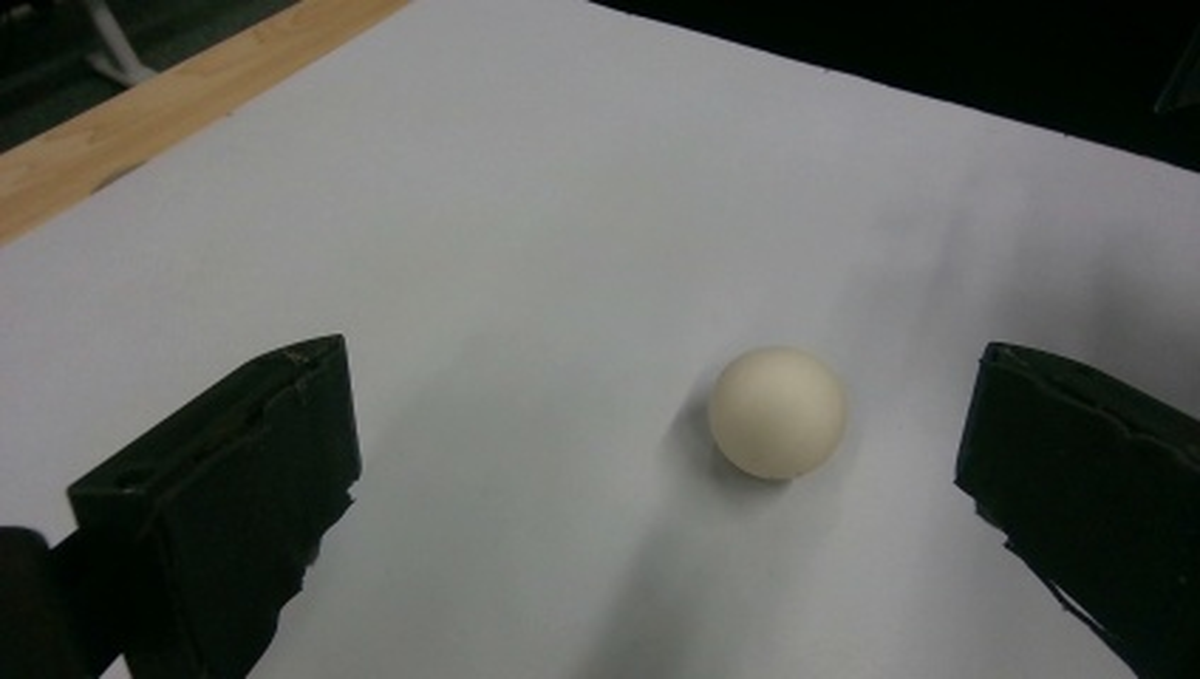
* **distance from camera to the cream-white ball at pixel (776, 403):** 16.9 centimeters.
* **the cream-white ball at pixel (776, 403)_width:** 3.8 centimeters.
